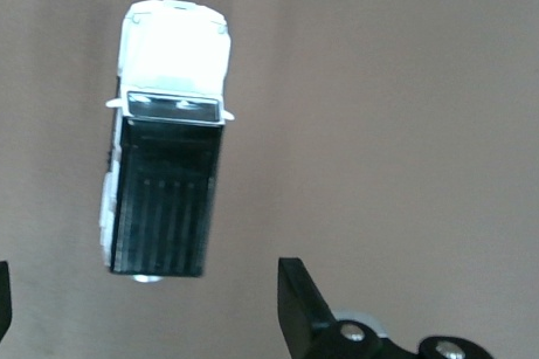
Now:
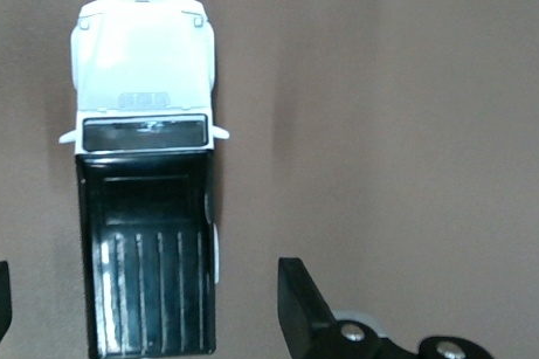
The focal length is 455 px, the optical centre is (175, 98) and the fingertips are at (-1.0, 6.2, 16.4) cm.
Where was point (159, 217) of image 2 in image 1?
[178, 170]
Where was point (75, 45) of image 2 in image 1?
[125, 34]
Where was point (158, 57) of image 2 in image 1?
[188, 52]
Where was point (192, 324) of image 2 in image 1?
[190, 253]
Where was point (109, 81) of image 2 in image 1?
[149, 65]
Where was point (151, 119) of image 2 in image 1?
[178, 98]
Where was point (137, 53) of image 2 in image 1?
[173, 47]
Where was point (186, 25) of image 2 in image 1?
[212, 31]
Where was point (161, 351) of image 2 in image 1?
[165, 271]
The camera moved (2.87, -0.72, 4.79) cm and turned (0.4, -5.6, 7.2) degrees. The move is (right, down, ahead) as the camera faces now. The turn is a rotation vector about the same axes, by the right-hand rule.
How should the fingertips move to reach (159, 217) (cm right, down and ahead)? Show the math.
Same point in image 1: (178, 170)
Lens distortion: small
Corrected for the turn = (178, 170) rotated by (-0.4, 5.6, -7.2) degrees = (232, 170)
Shift in x = 232 − 159 = 73 px
Pixels from centre = 232 − 175 = 57 px
Depth = (focal length × move right − pixels from centre × move ahead) ÷ shift = (455 × 2.87 − 57 × 4.79) ÷ 73 = (1305.85 − 273.03) ÷ 73 = 1032.82 ÷ 73 = 14.1 cm
Right of the camera = (x − centre x) × depth ÷ focal length = (159 − 175) × 14.1 ÷ 455 = -0.5 cm
Down from the camera = (y − centre y) × depth ÷ focal length = (217 − 98) × 14.1 ÷ 455 = 3.7 cm
From the fingertips = (right, down, depth) − fingertips = (-0.5, 3.7, 14.1) − (-1.0, 6.2, 16.4) = (0.5, -2.5, -2.3) cm
Would closing now pinch that exact spot? no
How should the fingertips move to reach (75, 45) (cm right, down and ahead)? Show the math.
Same point in image 1: (125, 34)
Lens distortion: small
Corrected for the turn = (125, 34) rotated by (-0.4, 5.6, -7.2) degrees = (162, 42)
Shift in x = 162 − 75 = 87 px
Pixels from centre = 162 − 175 = -13 px
Depth = (focal length × move right − pixels from centre × move ahead) ÷ shift = (455 × 2.87 − (-13) × 4.79) ÷ 87 = (1305.85 − (-62.27)) ÷ 87 = 1368.12 ÷ 87 = 15.7 cm
Right of the camera = (x − centre x) × depth ÷ focal length = (75 − 175) × 15.7 ÷ 455 = -3.5 cm
Down from the camera = (y − centre y) × depth ÷ focal length = (45 − 98) × 15.7 ÷ 455 = -1.8 cm
From the fingertips = (right, down, depth) − fingertips = (-3.5, -1.8, 15.7) − (-1.0, 6.2, 16.4) = (-2.5, -8.0, -0.7) cm
Would closing now pinch that exact spot? no
